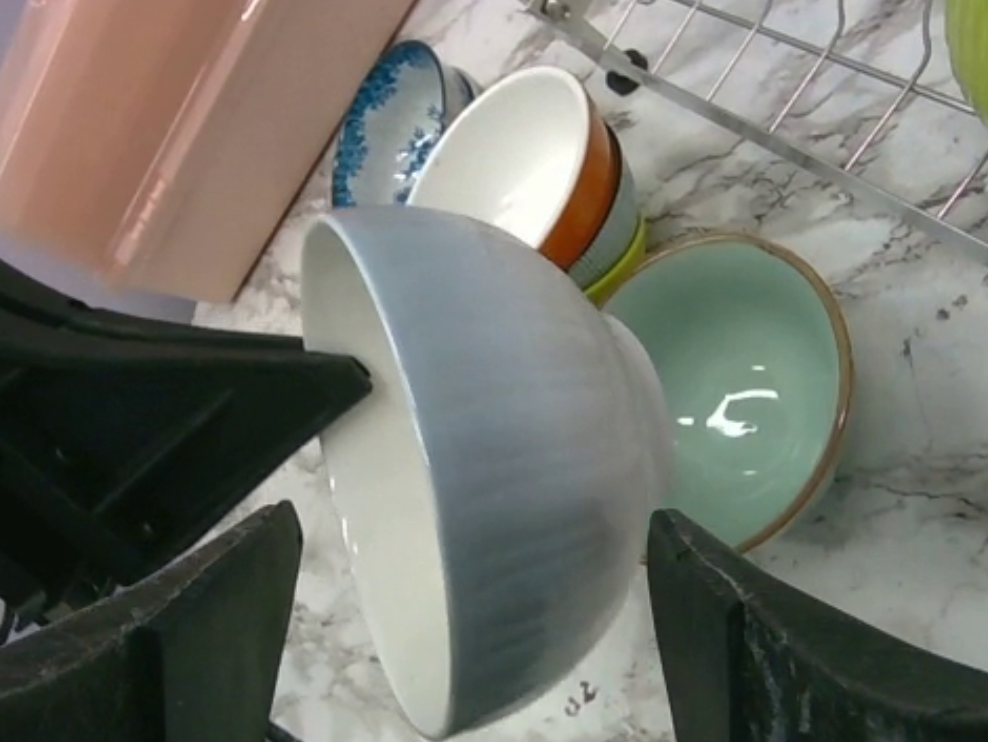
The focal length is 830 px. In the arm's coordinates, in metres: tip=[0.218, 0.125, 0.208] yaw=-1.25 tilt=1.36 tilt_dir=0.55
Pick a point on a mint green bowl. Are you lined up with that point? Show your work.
Mint green bowl: at (736, 381)
Spot straight below the gripper: (912, 625)
Error right in the image ≈ -0.048 m
Error up in the image ≈ 0.105 m
Image right, in the arm's axes = (cos(yaw), sin(yaw)) = (cos(-1.25), sin(-1.25)) = (0.315, -0.949)
Image up, in the arm's axes = (-sin(yaw), cos(yaw)) = (0.949, 0.315)
Move = error right × image right + error up × image up = -0.048 × (0.315, -0.949) + 0.105 × (0.949, 0.315) = (0.085, 0.079) m
New position = tip + move = (0.218, 0.125) + (0.085, 0.079) = (0.303, 0.204) m
Distance to move = √(0.085² + 0.079²) = 0.116 m
Lined up (within 0.02 m)? 0.116 ≥ 0.02, so no
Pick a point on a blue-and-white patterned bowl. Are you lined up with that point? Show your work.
Blue-and-white patterned bowl: at (389, 108)
Spot straight below the gripper: (912, 625)
Error right in the image ≈ -0.208 m
Error up in the image ≈ 0.317 m
Image right, in the arm's axes = (cos(yaw), sin(yaw)) = (cos(-1.25), sin(-1.25)) = (0.315, -0.949)
Image up, in the arm's axes = (-sin(yaw), cos(yaw)) = (0.949, 0.315)
Move = error right × image right + error up × image up = -0.208 × (0.315, -0.949) + 0.317 × (0.949, 0.315) = (0.235, 0.297) m
New position = tip + move = (0.218, 0.125) + (0.235, 0.297) = (0.453, 0.422) m
Distance to move = √(0.235² + 0.297²) = 0.379 m
Lined up (within 0.02 m)? 0.379 ≥ 0.02, so no
